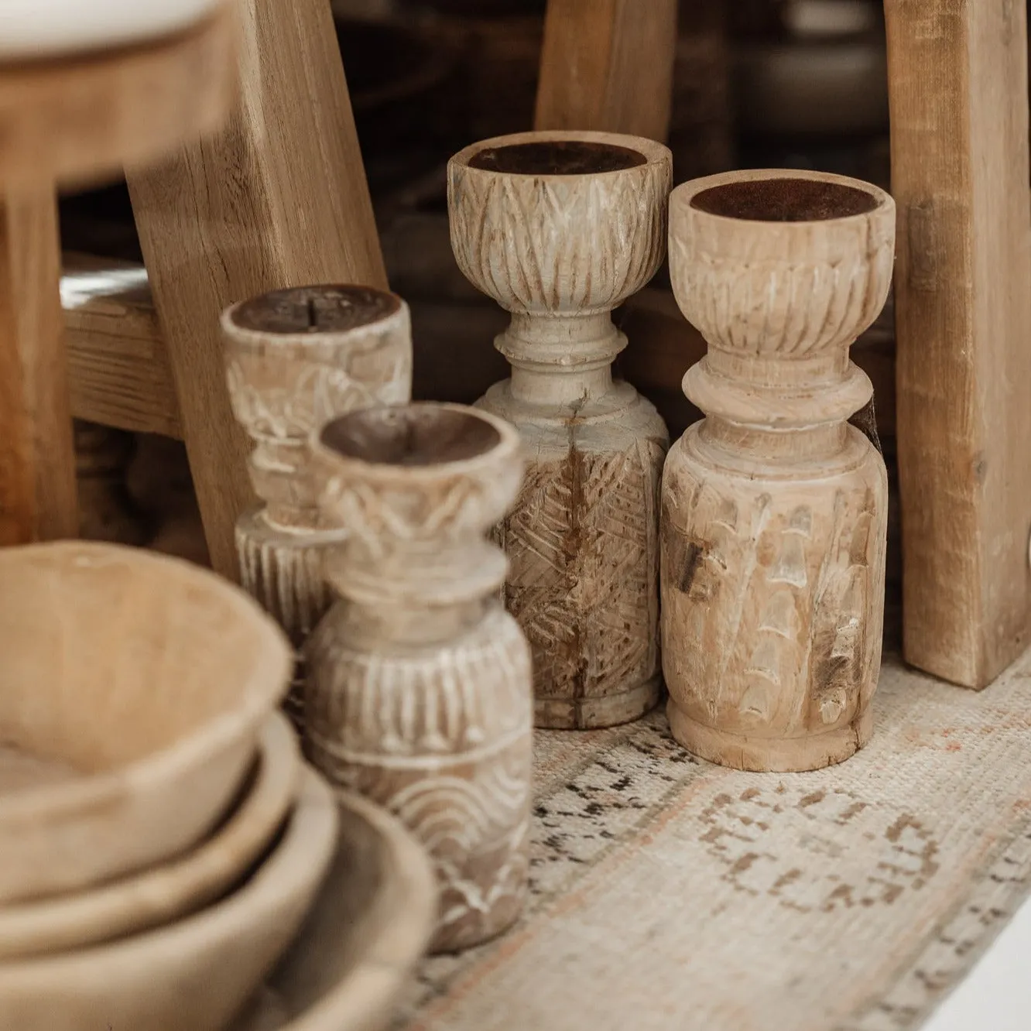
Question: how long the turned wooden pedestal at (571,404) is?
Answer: Maybe 0.266 m.

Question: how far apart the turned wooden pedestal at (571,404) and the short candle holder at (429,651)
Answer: It's about 0.215 m.

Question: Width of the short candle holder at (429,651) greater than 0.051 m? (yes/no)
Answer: Yes

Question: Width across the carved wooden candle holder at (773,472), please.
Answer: The carved wooden candle holder at (773,472): about 0.093 m.

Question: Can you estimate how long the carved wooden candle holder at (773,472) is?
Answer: 0.255 m, roughly.

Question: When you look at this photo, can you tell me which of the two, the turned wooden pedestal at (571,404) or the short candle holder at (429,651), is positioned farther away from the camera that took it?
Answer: The turned wooden pedestal.

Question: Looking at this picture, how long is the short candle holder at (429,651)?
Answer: It's 0.204 m long.

